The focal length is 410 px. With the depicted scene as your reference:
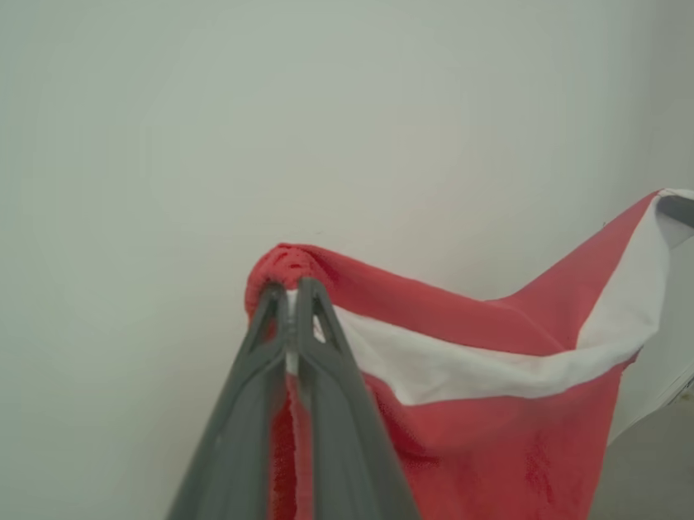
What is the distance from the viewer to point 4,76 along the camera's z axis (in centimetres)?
14.1

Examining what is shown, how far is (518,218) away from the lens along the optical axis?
1.314 ft

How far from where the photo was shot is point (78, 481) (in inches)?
7.22

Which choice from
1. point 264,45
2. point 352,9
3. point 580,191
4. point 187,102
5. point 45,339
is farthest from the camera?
point 580,191

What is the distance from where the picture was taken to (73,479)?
182mm

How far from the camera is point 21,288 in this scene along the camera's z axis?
155 mm

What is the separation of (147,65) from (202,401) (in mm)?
181

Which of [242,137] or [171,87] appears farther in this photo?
[242,137]

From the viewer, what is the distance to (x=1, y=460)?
15.9 cm

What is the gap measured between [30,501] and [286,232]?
0.20 meters

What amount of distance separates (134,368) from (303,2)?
0.716 ft

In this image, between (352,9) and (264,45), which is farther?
(352,9)

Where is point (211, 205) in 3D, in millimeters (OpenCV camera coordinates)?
(-71, -30, 206)

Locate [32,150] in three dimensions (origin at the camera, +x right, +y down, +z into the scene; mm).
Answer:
(-132, -47, 151)

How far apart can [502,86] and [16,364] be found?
393 millimetres

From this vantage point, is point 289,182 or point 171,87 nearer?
point 171,87

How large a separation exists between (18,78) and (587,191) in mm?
536

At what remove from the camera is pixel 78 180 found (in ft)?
0.54

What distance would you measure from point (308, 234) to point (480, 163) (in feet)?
0.57

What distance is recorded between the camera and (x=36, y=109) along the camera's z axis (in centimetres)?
15.0

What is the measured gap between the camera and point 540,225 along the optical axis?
0.43 m

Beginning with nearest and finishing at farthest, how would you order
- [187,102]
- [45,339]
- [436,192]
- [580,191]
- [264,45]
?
1. [45,339]
2. [187,102]
3. [264,45]
4. [436,192]
5. [580,191]

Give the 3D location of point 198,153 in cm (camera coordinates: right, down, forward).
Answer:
(-7.5, -5.4, 19.7)
